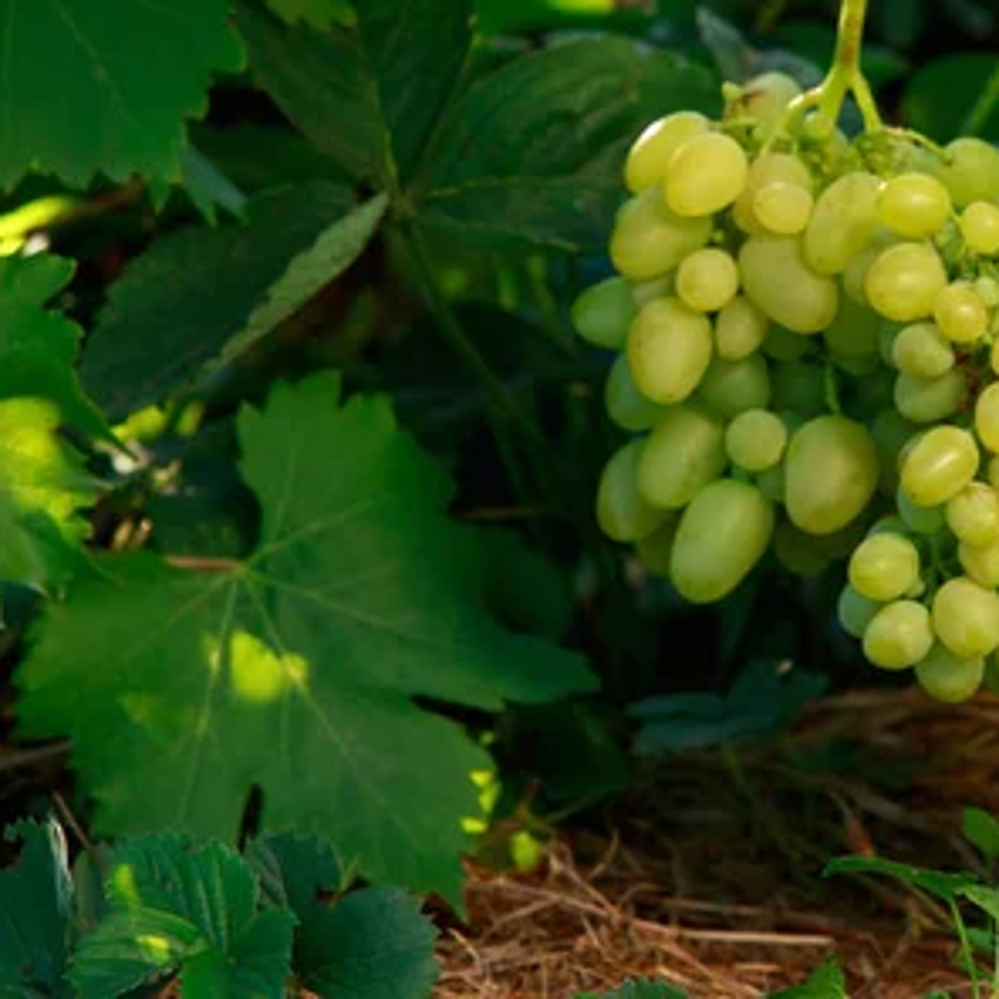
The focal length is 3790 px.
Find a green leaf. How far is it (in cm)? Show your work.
Location: (298, 653)
Opposite edges: (75, 761), (501, 545)
Size in the image = sqrt((501 - 75)^2 + (761 - 545)^2) = 478 px
Actual size: about 10.6 cm
Distance from the camera = focal length * actual size / size in the image = 3790 * 10.6 / 478 = 84.0 cm
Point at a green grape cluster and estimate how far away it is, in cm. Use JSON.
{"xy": [993, 443], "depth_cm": 73.4}
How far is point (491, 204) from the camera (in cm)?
90.1
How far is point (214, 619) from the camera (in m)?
0.845
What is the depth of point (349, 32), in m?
0.902
